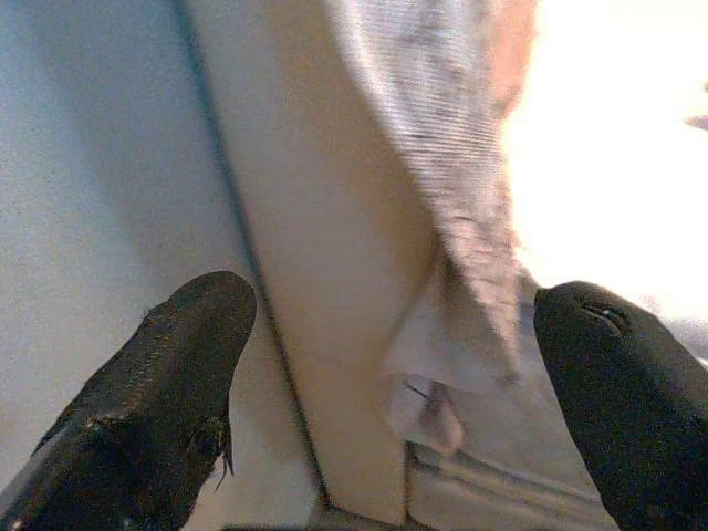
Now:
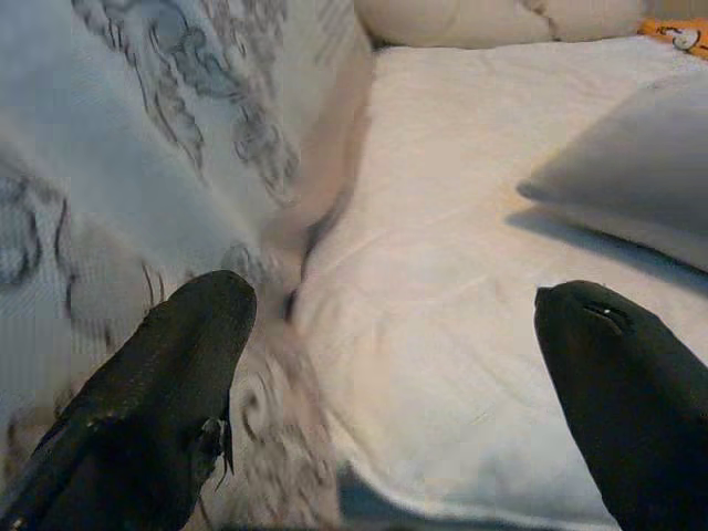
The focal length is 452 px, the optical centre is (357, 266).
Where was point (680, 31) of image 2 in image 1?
out of view
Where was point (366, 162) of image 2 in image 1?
[530, 71]
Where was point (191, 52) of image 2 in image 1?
out of view
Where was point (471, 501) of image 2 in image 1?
hidden
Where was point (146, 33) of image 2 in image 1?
out of view
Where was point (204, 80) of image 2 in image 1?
out of view
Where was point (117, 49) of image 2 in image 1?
out of view
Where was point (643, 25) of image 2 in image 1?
out of view
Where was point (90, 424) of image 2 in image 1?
on the gripper
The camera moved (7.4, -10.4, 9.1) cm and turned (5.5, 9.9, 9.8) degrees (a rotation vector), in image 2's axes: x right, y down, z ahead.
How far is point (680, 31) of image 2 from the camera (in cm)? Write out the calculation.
Match in image 1: out of view, so can't triangulate
Depth ≈ 107.3 cm
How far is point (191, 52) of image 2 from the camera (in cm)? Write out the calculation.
Match in image 1: out of view, so can't triangulate
Depth ≈ 25.0 cm
